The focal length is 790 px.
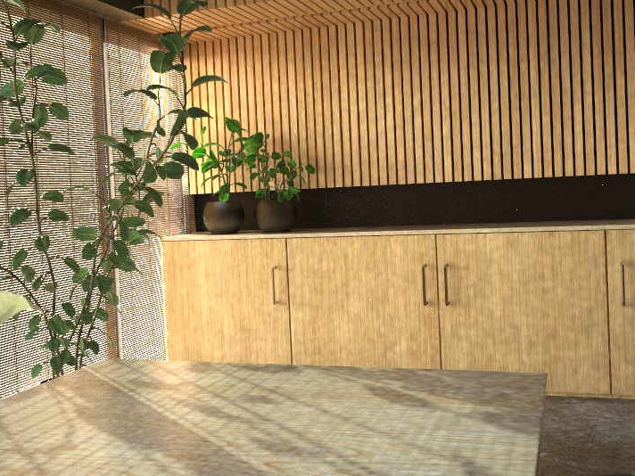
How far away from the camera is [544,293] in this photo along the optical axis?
5.98 metres

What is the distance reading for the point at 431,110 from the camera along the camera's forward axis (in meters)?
6.79

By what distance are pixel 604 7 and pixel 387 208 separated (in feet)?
7.86

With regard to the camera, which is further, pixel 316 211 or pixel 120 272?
pixel 316 211

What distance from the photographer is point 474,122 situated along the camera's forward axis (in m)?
6.64

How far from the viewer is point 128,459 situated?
6.83 ft

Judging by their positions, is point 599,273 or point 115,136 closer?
point 599,273

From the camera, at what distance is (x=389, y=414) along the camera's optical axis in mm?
2421

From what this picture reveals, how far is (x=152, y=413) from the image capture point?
2521mm

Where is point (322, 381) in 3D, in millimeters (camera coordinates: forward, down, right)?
(2868, 515, 17)

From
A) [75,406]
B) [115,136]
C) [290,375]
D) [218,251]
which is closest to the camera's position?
[75,406]

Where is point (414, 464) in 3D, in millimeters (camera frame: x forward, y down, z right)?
(1975, 557, 237)

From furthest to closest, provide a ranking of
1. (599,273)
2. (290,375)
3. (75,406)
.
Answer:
(599,273), (290,375), (75,406)

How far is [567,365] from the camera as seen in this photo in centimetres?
597

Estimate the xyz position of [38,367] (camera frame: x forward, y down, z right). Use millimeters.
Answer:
(5043, 836, -1795)

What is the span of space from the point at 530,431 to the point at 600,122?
469 centimetres

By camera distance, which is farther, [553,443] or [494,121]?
[494,121]

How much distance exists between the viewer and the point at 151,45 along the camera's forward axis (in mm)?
6836

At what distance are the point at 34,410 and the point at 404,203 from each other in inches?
191

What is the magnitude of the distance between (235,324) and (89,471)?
4760 mm

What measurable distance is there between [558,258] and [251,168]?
2869mm

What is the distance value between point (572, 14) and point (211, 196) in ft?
11.8

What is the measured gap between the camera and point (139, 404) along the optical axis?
2635 mm
